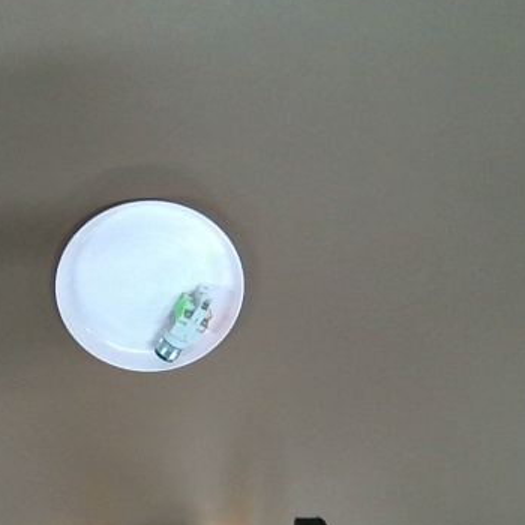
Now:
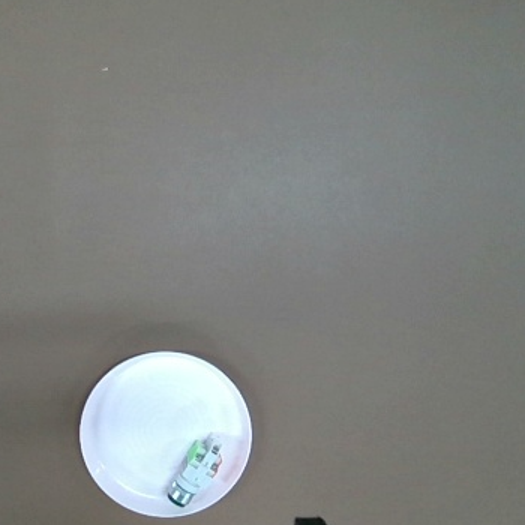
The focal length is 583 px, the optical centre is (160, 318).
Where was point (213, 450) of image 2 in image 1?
[203, 306]
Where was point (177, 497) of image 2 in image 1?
[165, 352]
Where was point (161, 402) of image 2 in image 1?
[143, 256]
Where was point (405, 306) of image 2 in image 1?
[424, 134]
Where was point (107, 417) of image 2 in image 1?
[84, 275]
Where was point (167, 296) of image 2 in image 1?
[144, 132]
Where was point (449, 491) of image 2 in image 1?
[445, 330]
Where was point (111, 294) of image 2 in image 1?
[77, 133]
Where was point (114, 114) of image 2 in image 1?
out of view
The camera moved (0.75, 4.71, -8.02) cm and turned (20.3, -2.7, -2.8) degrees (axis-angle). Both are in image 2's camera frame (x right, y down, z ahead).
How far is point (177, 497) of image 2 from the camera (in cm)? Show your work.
In image 1: (165, 352)
Lens distortion: small
Without the rotation = (165, 352) rotated by (-20.3, 2.7, 2.8) degrees = (187, 574)
Shift in y = 574 - 497 = 77 px
Pixels from centre = 574 - 318 = 256 px
Depth = (focal length × move down - pixels from centre × move ahead) / shift = (583 × 4.71 - 256 × (-8.02)) / 77 = (2745.93 - (-2053.12)) / 77 = 4799.05 / 77 = 62.3 cm
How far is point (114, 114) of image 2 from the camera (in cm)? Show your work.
In image 1: out of view, so can't triangulate
Estimated depth ≈ 59.7 cm
